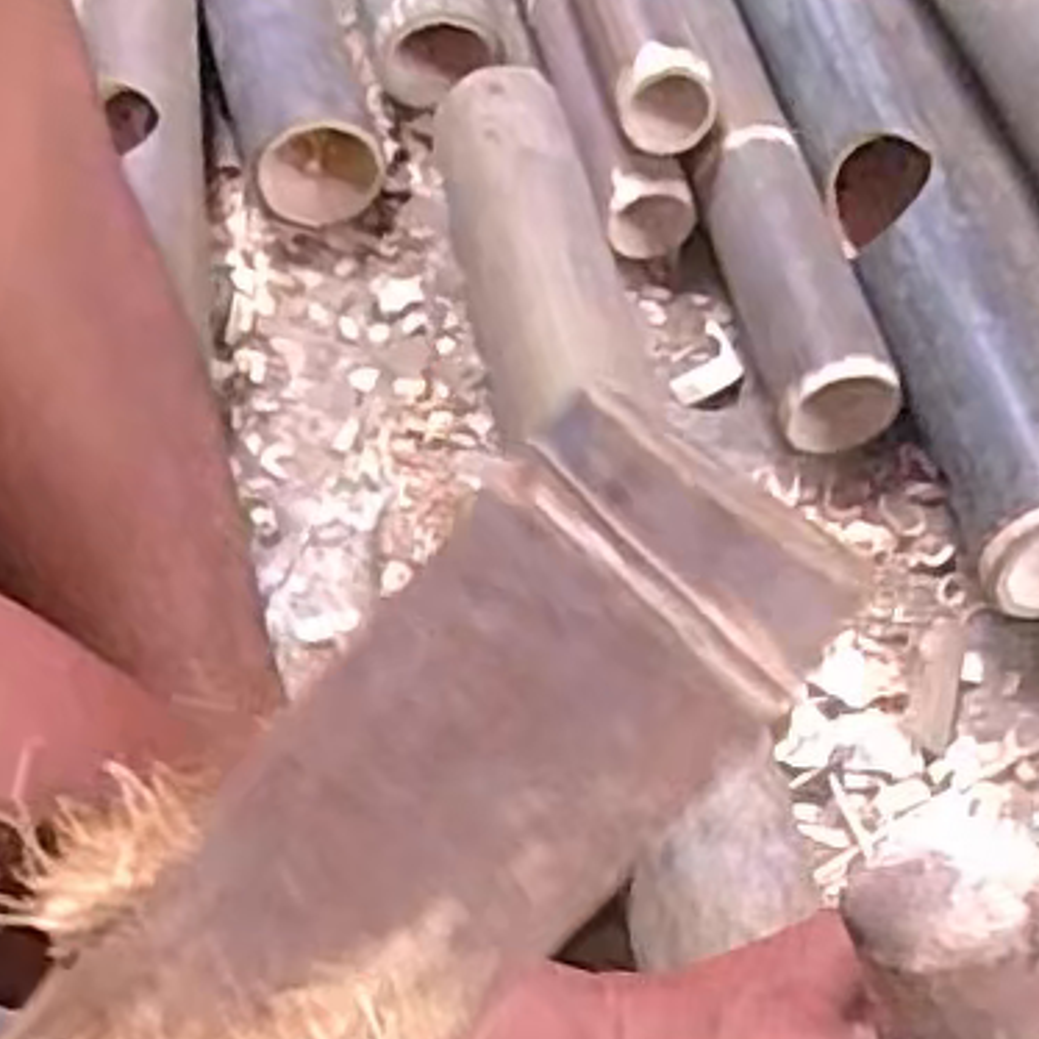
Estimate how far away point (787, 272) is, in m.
0.792
